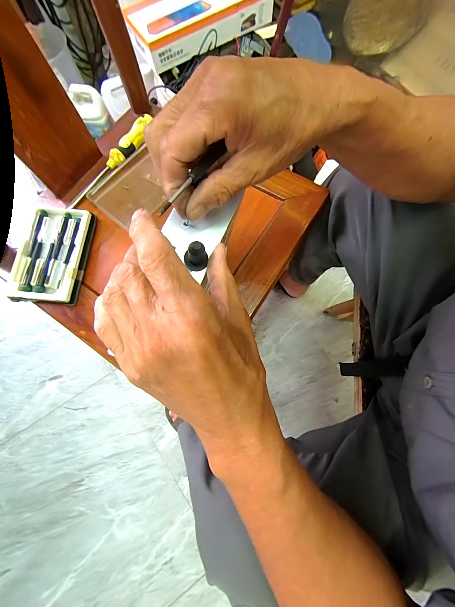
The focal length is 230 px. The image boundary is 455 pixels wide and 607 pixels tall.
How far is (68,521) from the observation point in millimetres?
612

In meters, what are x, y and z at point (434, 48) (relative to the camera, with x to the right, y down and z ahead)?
(0.706, -0.867, 0.789)

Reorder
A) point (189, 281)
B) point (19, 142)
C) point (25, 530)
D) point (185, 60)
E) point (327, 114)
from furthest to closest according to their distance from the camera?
point (25, 530) → point (185, 60) → point (19, 142) → point (327, 114) → point (189, 281)

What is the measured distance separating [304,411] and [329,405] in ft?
0.259

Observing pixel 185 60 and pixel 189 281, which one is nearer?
pixel 189 281

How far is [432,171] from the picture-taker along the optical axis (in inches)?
9.25

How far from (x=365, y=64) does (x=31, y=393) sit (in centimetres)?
159.5

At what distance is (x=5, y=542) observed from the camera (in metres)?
0.589

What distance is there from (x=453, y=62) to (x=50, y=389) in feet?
5.496

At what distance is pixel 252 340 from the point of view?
16.2 cm

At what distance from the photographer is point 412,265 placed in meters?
0.337

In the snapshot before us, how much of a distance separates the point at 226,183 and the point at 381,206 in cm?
26.4

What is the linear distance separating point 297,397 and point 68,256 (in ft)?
2.274

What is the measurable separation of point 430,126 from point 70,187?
0.474 m

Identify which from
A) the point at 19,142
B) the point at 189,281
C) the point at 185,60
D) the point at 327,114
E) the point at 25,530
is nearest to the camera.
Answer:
the point at 189,281

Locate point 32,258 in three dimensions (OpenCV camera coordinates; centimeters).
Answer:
(-29.1, -6.7, 34.0)

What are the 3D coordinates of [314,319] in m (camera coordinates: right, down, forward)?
(0.298, 0.055, 0.780)

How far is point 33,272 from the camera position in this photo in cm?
33.3

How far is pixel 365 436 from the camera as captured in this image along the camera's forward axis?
0.312 m

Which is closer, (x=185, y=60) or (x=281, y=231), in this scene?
(x=281, y=231)

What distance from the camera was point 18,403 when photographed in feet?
2.200

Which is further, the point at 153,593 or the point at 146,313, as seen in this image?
the point at 153,593

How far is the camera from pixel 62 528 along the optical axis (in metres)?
0.607
